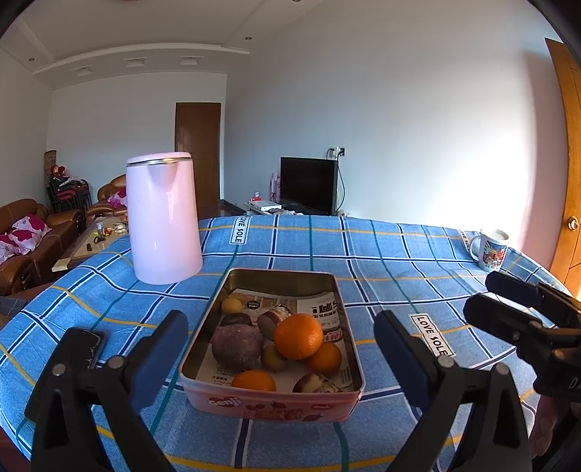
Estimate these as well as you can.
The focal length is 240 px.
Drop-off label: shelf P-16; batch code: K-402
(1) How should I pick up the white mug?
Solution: By its handle, keeping it upright
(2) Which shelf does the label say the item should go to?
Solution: The label says it should go to shelf P-16.
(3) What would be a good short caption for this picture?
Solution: Fruit tray on a striped tablecloth
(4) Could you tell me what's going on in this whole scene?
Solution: A black gripper reaches over a table covered with a blue striped cloth, where a tray of round fruit-like items sits near a tall pink cylinder, a white mug and a flat black object. Behind the table are a dark screen, brown seating with patterned cushions and a wooden door against pale walls.
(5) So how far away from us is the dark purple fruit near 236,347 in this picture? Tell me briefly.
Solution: Maybe 18.8 cm.
